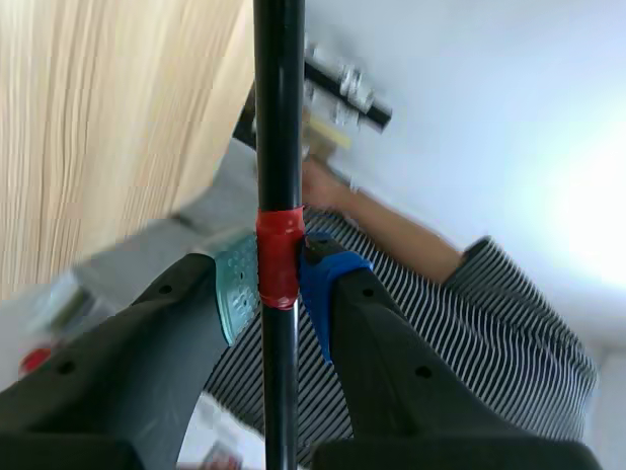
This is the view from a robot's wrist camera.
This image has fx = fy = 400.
When point (401, 148) and point (617, 242) are compared by distance to the camera, the closer is point (617, 242).
Measured from the camera, the black rod at pixel (279, 112) is 10 cm away.
Between point (422, 200) and the black rod at pixel (279, 112), the distance is 222 cm.
Measured from the camera, the farther of point (422, 200) and point (24, 203) is point (422, 200).
distance from point (617, 242) to point (24, 203) is roughly 195 cm
Point (31, 115) has a depth from the camera of 22 cm.
Point (267, 25) and point (456, 124) differ in depth, and the closer of them is point (267, 25).
